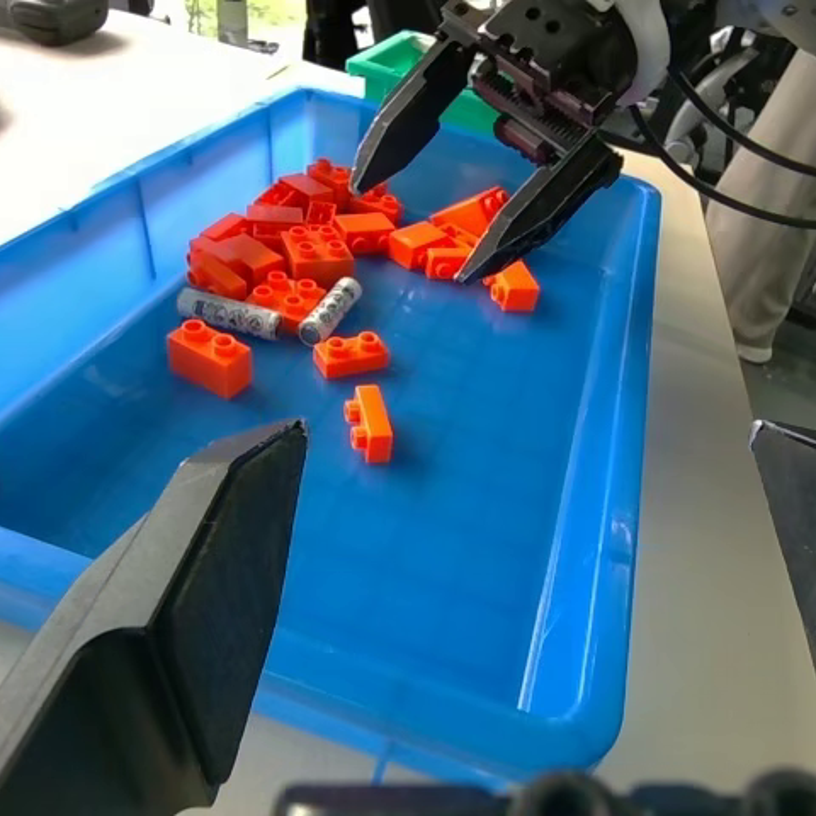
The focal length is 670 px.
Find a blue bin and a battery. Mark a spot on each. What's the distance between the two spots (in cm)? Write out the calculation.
Blue bin: at (451, 641), depth ~ 21.3 cm
Battery: at (235, 315), depth ~ 29.9 cm
Difference across the image ~ 15.3 cm
Depth difference = 29.9 - 21.3 = 8.6 cm
Total distance = sqrt(difference across the image**2 + depth difference**2) = sqrt(15.3**2 + 8.6**2) = 17.6 cm
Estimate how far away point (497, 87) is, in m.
0.27
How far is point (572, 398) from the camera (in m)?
0.32
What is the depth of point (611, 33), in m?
0.24
